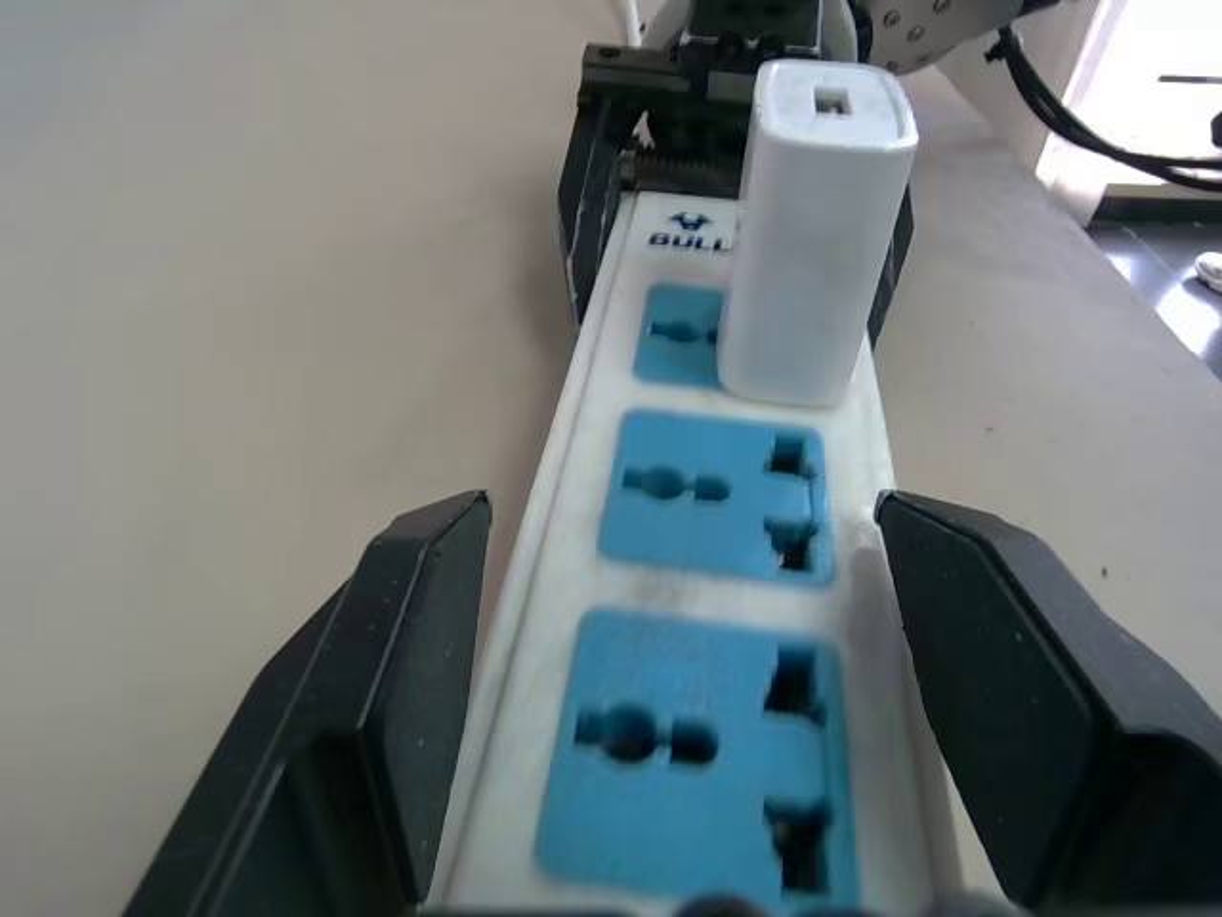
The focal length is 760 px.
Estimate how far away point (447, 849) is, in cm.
7.9
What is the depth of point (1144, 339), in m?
0.21
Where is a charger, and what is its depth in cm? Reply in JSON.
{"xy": [821, 247], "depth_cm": 11.4}
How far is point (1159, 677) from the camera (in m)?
0.06
